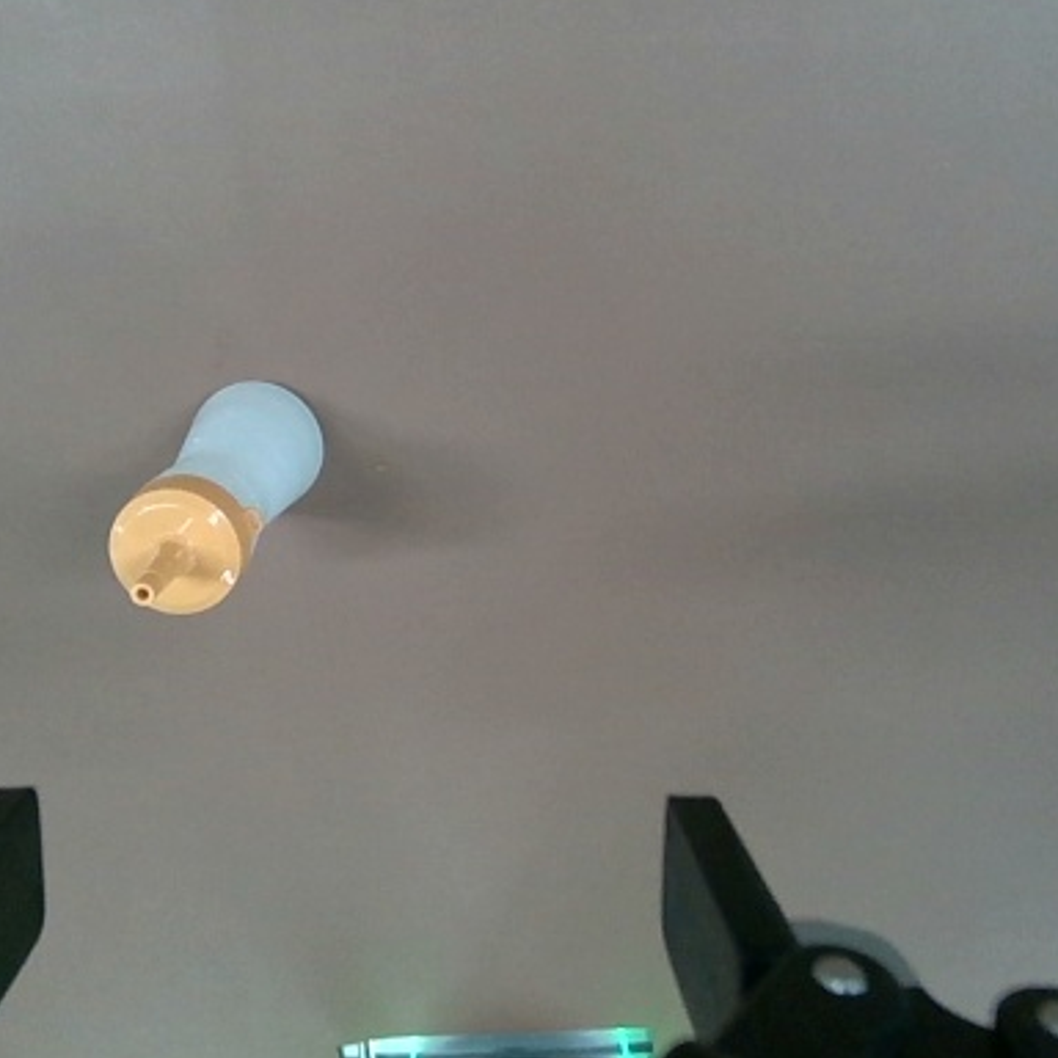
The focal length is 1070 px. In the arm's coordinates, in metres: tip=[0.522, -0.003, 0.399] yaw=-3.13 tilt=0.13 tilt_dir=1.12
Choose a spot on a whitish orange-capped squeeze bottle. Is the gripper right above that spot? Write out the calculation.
Whitish orange-capped squeeze bottle: pixel (213, 500)
Going straight down, the gripper lands at: (448, 364)
Offset right in the picture ~ -0.086 m
Offset up in the picture ~ -0.026 m
Picture right, in the arm's axes = (cos(yaw), sin(yaw)) = (cos(-3.13), sin(-3.13)) = (-1.000, -0.012)
Picture up, in the arm's axes = (-sin(yaw), cos(yaw)) = (0.012, -1.000)
Move = offset right * picture right + offset up * picture up = -0.086 * (-1.000, -0.012) + (-0.026) * (0.012, -1.000) = (0.086, 0.027) m
New position = tip + move = (0.522, -0.003) + (0.086, 0.027) = (0.608, 0.024) m
Distance to move = sqrt(0.086**2 + 0.027**2) = 0.090 m
Lined up (within 0.02 m)? 0.090 >= 0.02, so no
